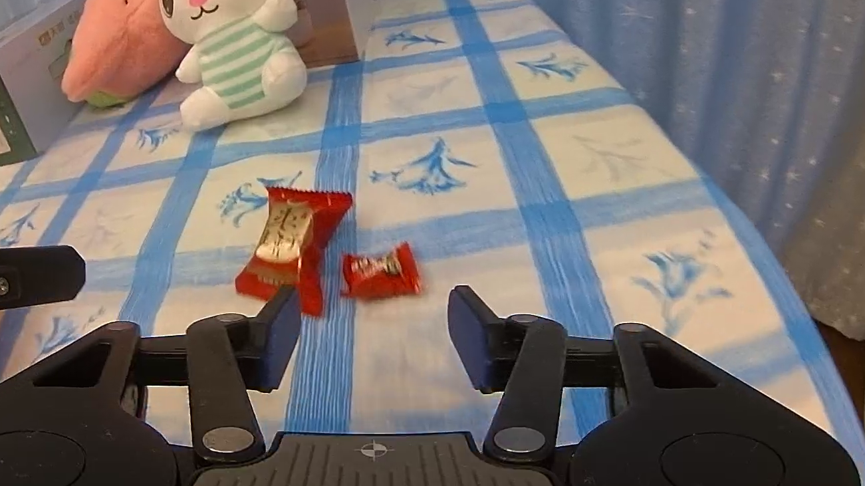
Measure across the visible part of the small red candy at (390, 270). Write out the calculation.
Physical size ~ 3.6 cm
Endpoints: (344, 276), (416, 267)
Apparent size = sqrt((416 - 344)**2 + (276 - 267)**2) = 73 px
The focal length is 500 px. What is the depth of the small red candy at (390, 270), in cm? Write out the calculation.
Depth = focal length * physical size / apparent size = 500 * 3.6 / 73 = 24.7 cm
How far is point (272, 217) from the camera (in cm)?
26.3
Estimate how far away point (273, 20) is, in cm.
36.6
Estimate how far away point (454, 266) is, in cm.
25.0
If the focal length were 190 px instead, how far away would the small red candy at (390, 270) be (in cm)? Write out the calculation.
Depth = focal length * physical size / apparent size = 190 * 3.6 / 73 = 9.4 cm
